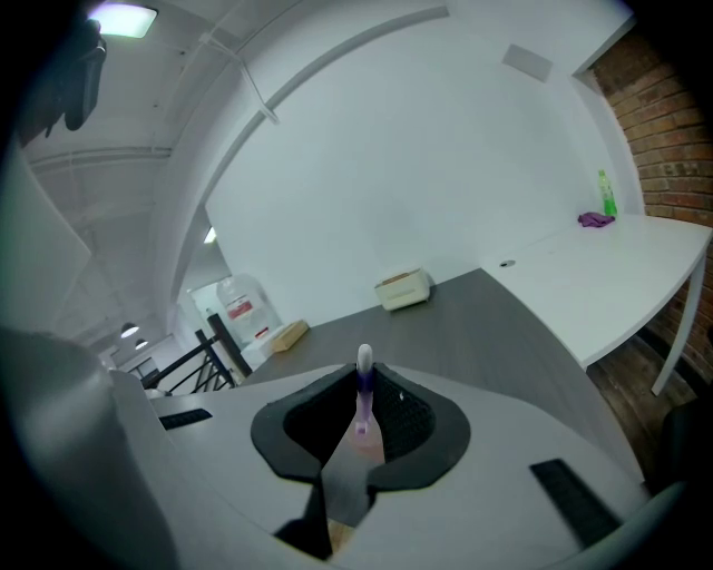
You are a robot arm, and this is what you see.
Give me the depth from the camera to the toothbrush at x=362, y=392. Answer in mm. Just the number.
98
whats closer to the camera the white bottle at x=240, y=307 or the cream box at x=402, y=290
cream box
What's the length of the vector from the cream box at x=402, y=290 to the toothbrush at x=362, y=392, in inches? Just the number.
19.5
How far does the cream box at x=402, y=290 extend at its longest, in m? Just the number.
0.194
